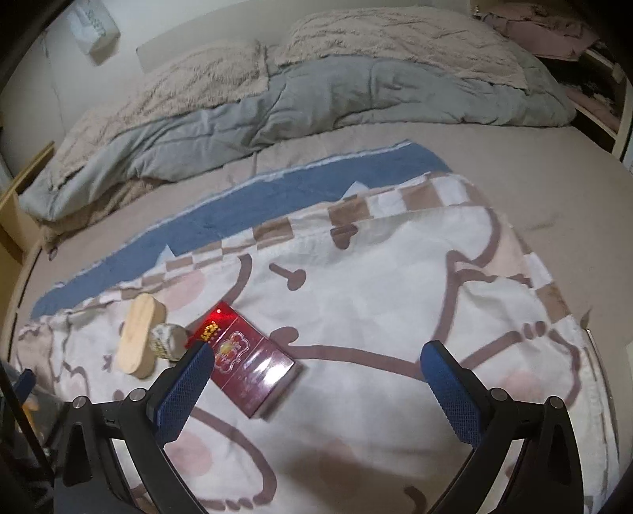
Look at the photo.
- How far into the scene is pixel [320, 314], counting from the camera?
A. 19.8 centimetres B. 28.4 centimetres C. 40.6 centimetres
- A
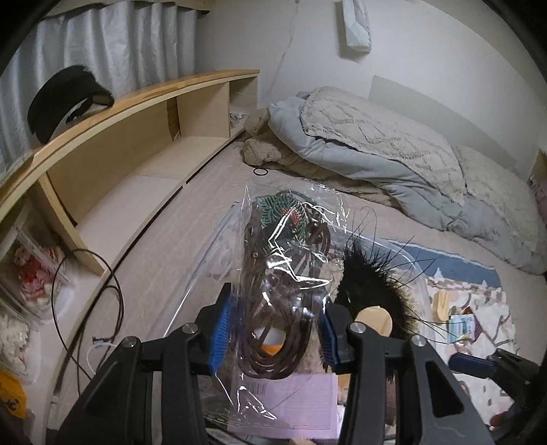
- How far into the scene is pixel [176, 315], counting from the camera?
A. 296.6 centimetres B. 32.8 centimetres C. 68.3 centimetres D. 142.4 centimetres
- B
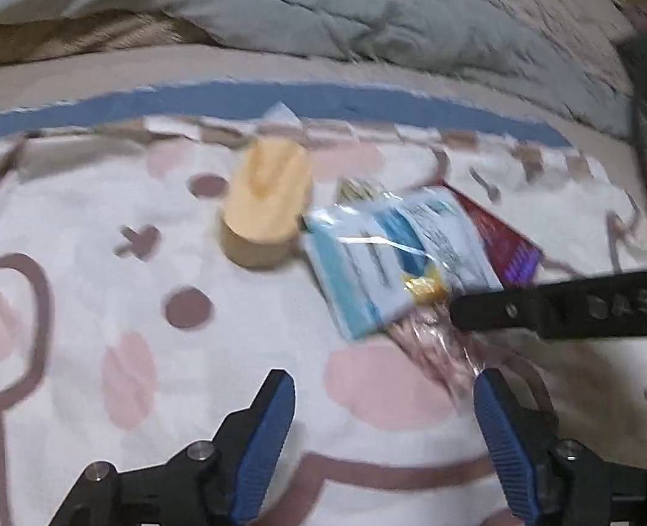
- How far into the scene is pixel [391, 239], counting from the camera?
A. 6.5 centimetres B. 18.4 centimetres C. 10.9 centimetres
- B
